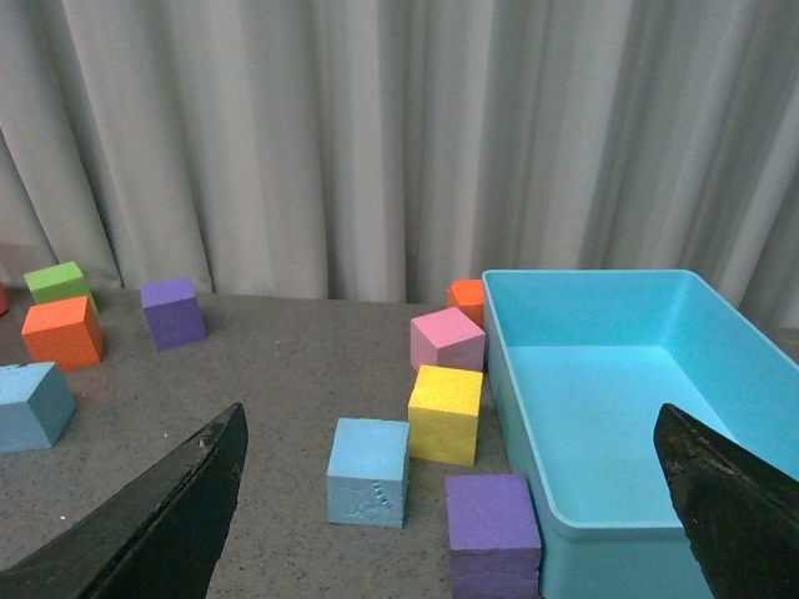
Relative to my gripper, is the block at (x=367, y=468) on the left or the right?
left
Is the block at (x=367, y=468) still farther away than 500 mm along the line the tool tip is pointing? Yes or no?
no
